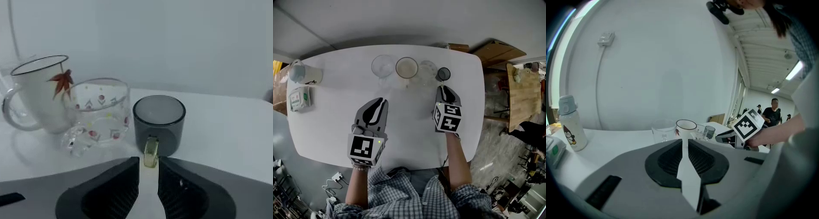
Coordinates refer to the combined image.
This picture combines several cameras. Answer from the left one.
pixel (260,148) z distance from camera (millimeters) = 133
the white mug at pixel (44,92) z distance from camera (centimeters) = 14
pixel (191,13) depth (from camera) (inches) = 11
